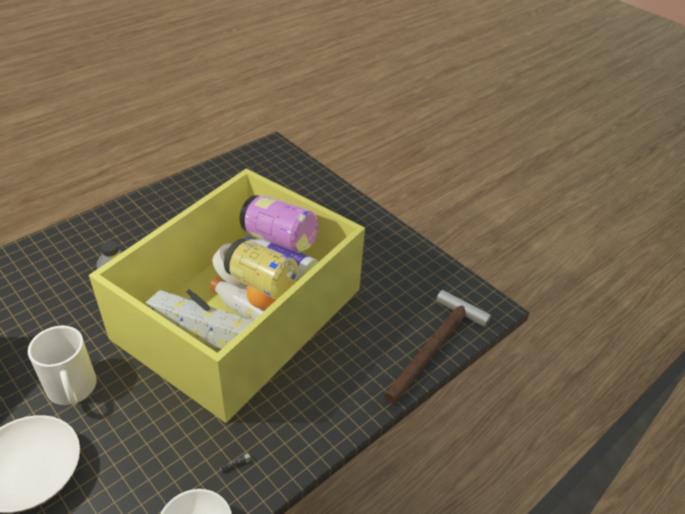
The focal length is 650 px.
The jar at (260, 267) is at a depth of 1.1 metres.
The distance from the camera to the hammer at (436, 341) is 1.2 metres.
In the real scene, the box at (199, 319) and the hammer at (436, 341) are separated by 0.4 metres, point to point.
